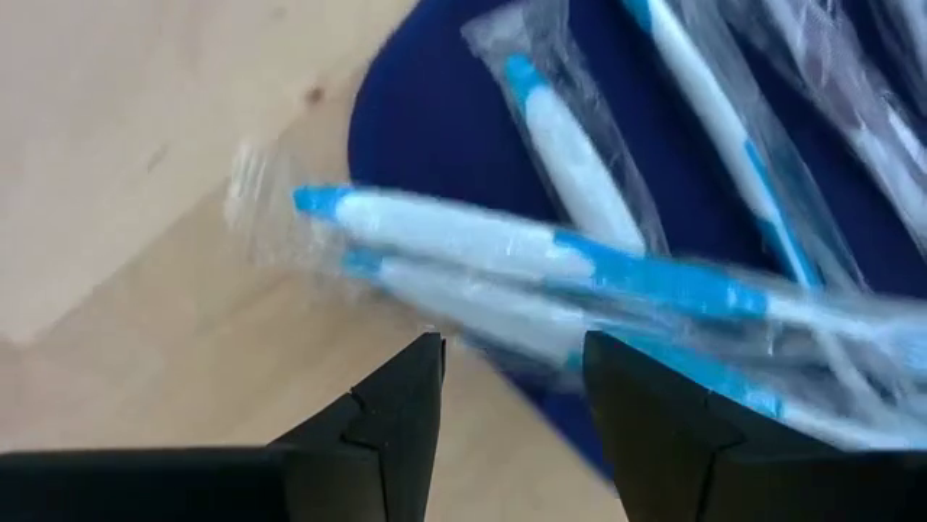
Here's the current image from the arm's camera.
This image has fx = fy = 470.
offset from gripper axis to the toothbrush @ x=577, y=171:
2 centimeters right / 4 centimeters up.
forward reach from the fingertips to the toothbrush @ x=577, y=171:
2 centimeters.
